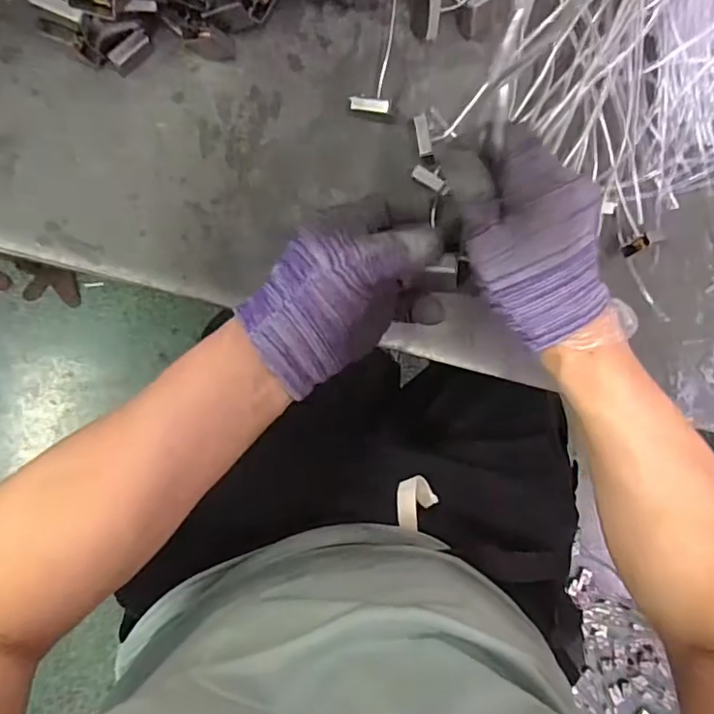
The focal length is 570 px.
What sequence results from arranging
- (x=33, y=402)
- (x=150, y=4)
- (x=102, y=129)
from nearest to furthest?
(x=150, y=4) < (x=102, y=129) < (x=33, y=402)

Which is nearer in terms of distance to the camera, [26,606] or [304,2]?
[26,606]

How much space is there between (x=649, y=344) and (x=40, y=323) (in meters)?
1.121

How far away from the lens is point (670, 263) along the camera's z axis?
1.618 ft

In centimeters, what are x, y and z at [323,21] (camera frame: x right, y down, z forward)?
(-2.6, -28.4, 49.0)

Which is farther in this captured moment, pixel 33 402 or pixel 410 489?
pixel 33 402

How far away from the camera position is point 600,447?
31.2cm

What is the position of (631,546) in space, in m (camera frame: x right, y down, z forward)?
(0.159, 0.109, 0.320)

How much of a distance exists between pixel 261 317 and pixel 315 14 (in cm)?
33.2

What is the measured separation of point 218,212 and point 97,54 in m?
0.141

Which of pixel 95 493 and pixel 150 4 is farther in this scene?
pixel 150 4

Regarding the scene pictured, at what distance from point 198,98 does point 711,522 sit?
47.6cm

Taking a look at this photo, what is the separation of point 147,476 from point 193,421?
3.5 cm

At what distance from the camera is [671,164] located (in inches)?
19.02

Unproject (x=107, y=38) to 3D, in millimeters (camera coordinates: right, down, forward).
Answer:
(-182, -236, 441)

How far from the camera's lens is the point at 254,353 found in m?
0.302

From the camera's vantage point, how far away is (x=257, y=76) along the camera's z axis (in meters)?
0.483

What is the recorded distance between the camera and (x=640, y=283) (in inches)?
19.45

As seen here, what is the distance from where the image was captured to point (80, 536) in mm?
288

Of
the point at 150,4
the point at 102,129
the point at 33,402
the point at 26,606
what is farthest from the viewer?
the point at 33,402

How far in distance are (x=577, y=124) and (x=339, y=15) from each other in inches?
8.78

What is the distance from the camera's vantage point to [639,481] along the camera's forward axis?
11.87 inches

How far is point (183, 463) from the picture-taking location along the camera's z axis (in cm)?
30.7
